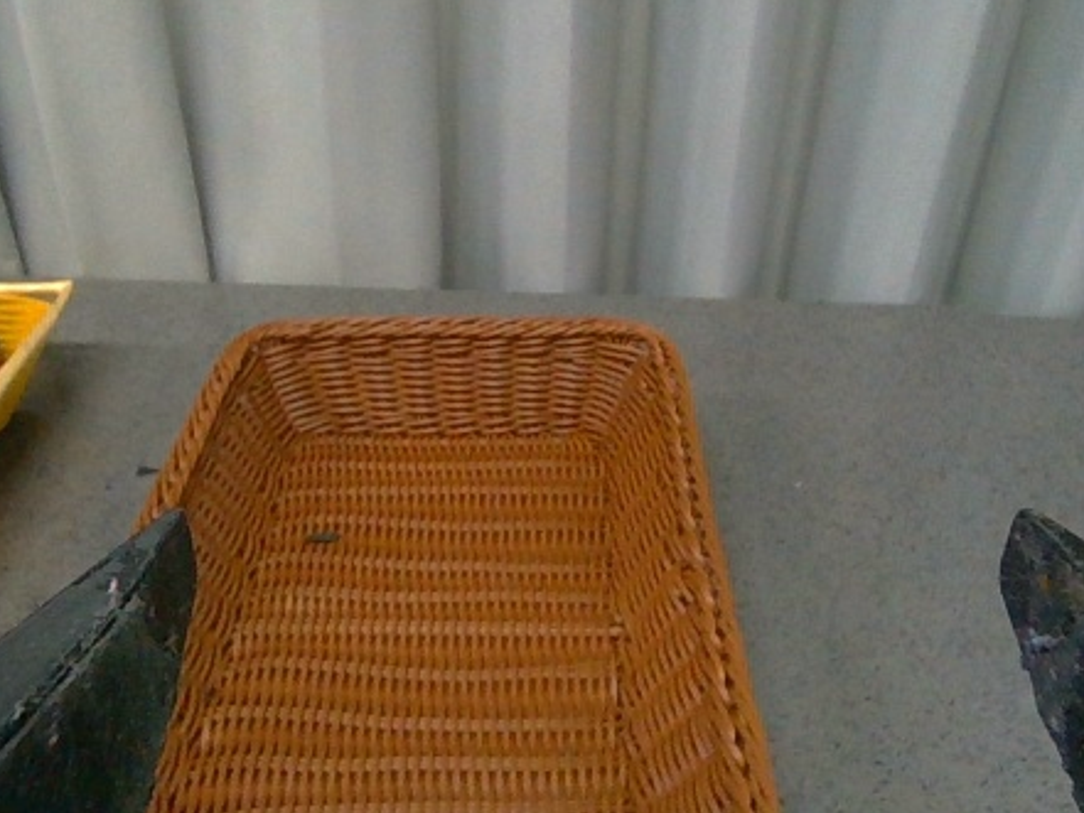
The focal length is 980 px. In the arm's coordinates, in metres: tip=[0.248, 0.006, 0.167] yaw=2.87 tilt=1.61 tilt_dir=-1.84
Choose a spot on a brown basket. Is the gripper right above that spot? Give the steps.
Brown basket: pixel (463, 671)
Spot straight below the gripper: below the image
Gap right in the image: about -0.031 m
Gap up in the image: about 0.216 m
Image right, in the arm's axes = (cos(yaw), sin(yaw)) = (cos(2.87), sin(2.87)) = (-0.963, 0.268)
Image up, in the arm's axes = (-sin(yaw), cos(yaw)) = (-0.268, -0.963)
Move = gap right * image right + gap up * image up = -0.031 * (-0.963, 0.268) + 0.216 * (-0.268, -0.963) = (-0.028, -0.216) m
New position = tip + move = (0.248, 0.006) + (-0.028, -0.216) = (0.220, -0.210) m
Length of the move = sqrt((-0.028)^2 + (-0.216)^2) = 0.218 m
Lined up (within 0.02 m)? 0.218 >= 0.02, so no
